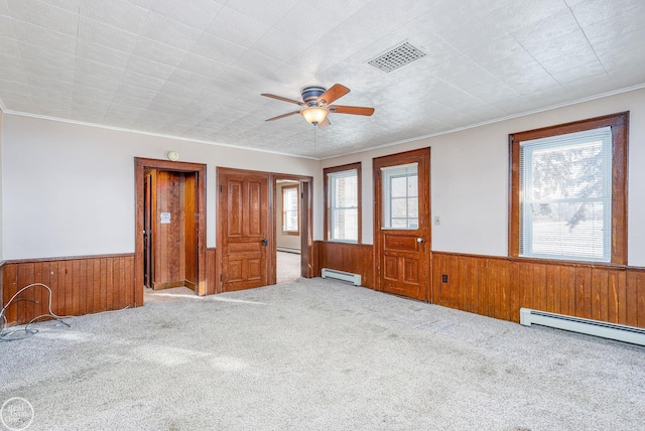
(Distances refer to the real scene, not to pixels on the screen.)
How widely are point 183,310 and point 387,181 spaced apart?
386cm

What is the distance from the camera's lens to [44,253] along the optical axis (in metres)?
4.16

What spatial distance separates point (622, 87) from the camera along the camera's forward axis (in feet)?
10.7

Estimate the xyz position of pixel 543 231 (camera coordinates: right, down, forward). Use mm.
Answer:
(2657, 188, 3945)

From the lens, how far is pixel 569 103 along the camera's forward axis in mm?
3670

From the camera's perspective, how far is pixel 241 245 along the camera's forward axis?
5.96 metres

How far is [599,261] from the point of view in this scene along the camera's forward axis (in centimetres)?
351

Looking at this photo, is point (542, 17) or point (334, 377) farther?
point (334, 377)

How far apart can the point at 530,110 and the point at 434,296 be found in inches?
111

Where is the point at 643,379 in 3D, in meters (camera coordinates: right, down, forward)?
(2.58, 1.32, 2.64)

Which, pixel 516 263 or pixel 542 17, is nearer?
pixel 542 17

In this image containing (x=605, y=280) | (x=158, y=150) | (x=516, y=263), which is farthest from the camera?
(x=158, y=150)

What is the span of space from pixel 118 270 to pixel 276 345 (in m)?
2.84

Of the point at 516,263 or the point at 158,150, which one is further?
the point at 158,150

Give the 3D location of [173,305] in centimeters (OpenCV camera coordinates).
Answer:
(-220, 134, 487)

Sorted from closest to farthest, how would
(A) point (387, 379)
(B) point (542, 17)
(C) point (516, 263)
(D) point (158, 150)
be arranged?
(B) point (542, 17), (A) point (387, 379), (C) point (516, 263), (D) point (158, 150)

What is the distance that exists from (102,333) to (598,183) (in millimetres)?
5671

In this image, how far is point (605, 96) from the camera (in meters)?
3.44

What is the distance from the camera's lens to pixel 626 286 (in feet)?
10.9

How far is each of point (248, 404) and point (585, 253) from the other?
3.78m

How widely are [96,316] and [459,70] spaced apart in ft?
16.7

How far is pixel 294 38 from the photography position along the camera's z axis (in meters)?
2.34

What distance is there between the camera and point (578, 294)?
3621mm
